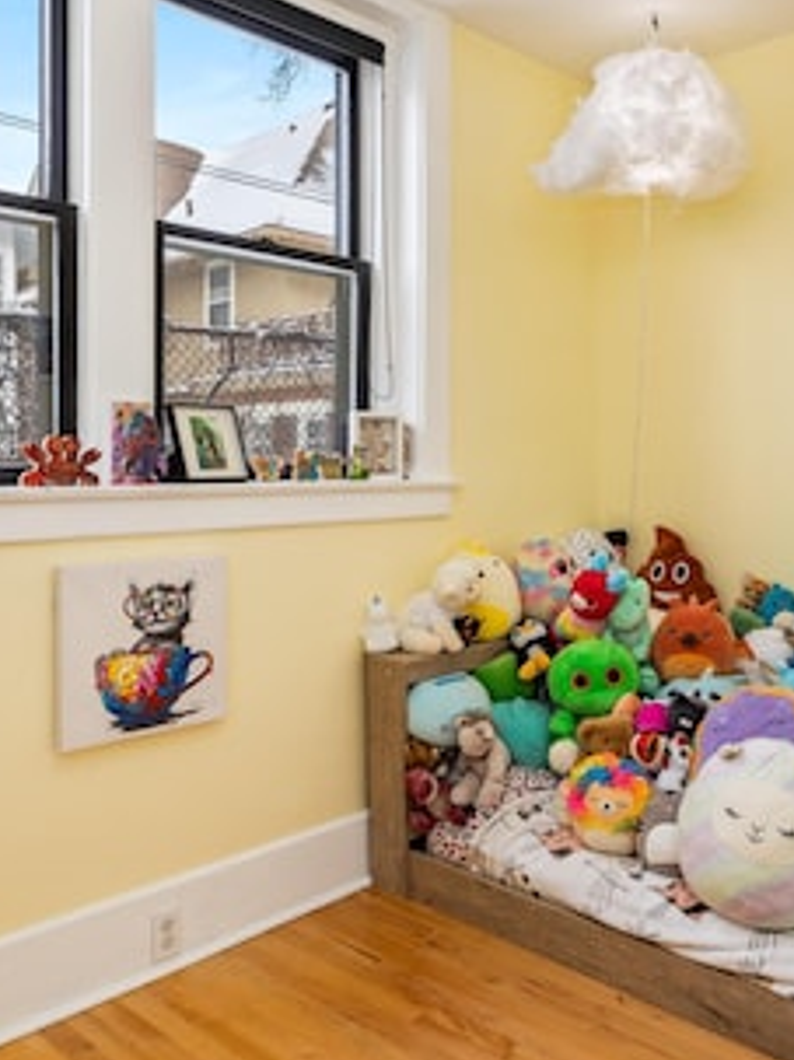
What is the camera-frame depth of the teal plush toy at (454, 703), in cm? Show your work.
Edges: (406, 709), (492, 709)
True size across the view ≈ 22.8 cm
Size in pixels = 492 - 406 = 86 px
Focal length ≈ 970 px
Distance = focal length · true size / size in pixels = 970 · 22.8 / 86 = 257.2 cm
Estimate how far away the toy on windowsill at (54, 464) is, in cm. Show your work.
Edges: (22, 454), (101, 454)
True size across the view ≈ 17.0 cm
Size in pixels = 101 - 22 = 79 px
Distance = focal length · true size / size in pixels = 970 · 17.0 / 79 = 208.7 cm
